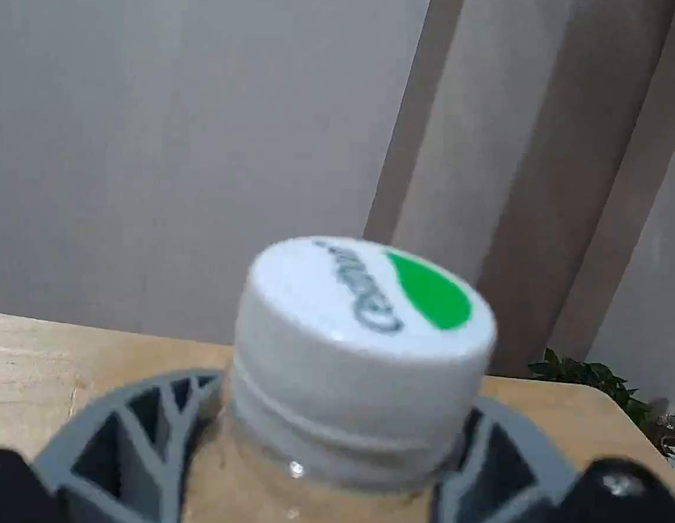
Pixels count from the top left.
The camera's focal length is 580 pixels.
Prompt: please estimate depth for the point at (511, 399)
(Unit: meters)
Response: 0.405 m.

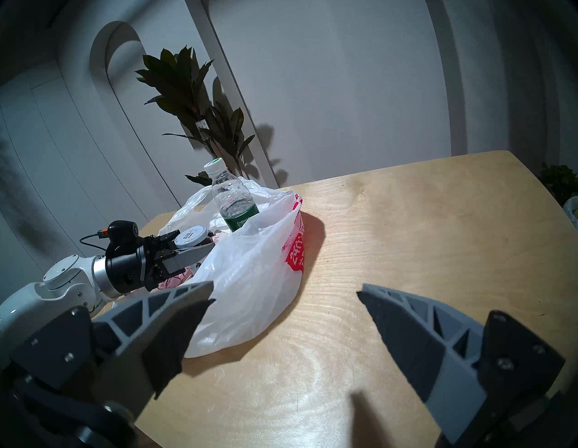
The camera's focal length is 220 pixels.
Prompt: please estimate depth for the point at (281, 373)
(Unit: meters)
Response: 0.226 m.

